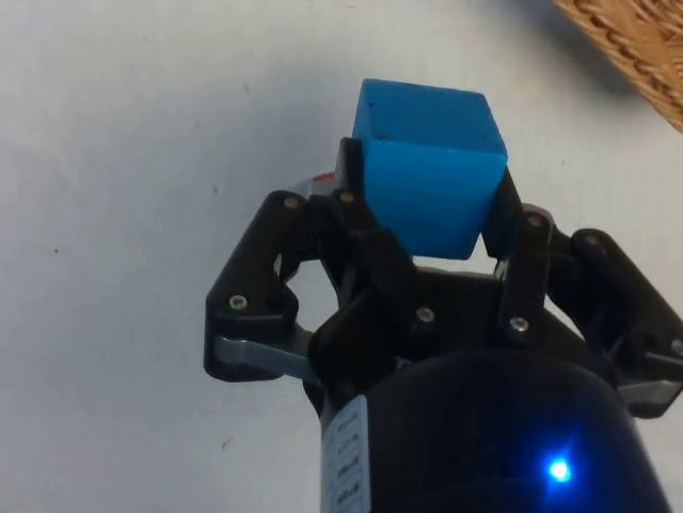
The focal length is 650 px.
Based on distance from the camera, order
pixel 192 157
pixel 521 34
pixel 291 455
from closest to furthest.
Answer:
pixel 521 34 → pixel 192 157 → pixel 291 455

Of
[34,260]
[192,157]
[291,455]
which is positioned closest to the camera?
[192,157]

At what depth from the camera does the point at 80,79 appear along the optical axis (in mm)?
360

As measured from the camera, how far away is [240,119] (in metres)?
0.38

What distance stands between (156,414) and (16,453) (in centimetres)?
12.4

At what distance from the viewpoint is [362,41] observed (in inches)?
14.21

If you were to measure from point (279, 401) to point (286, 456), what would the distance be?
0.07 m

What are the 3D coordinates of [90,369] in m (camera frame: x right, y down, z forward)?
(-0.190, 0.076, 0.489)

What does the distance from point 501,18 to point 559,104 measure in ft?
0.22

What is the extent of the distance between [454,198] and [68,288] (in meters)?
0.33

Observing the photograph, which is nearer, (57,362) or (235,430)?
(57,362)

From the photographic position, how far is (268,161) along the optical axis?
0.40 meters

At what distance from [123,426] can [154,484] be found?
8.0cm

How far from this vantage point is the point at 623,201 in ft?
1.45

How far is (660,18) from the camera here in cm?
35.4

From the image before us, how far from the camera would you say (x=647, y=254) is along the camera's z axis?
47.3 centimetres

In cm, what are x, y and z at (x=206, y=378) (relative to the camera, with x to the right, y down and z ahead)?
(-10.7, 8.6, 50.7)

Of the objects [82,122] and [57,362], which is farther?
[57,362]

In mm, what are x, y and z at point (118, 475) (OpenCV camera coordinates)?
(-194, 179, 566)

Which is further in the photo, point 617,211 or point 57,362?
point 57,362

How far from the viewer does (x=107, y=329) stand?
0.47 m

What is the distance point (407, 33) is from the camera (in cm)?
36.1

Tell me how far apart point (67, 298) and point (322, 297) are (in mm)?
175
